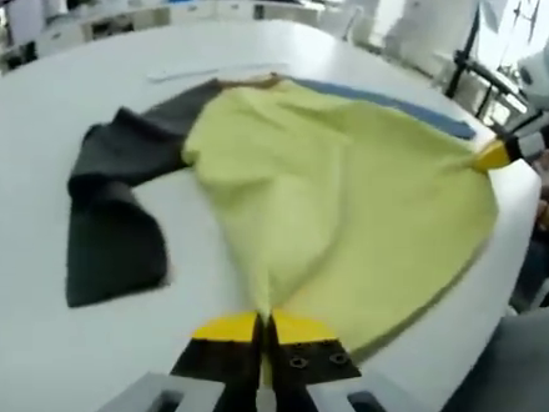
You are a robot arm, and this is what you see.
the point at column 174, row 34 observed depth (cm) = 66.4
depth to the point at column 218, row 333 (cm) = 9.1
the point at column 278, row 0 distance to camera (cm) = 216.8
distance camera to the point at column 136, row 6 (cm) = 149.1
the point at column 467, row 266 depth (from camera) (cm) = 20.1
the point at column 278, row 351 depth (from camera) (cm) = 8.4
the point at column 303, row 41 depth estimate (cm) = 72.0
measured distance the point at column 278, row 351 to the point at column 218, row 333 (cm) = 2.4
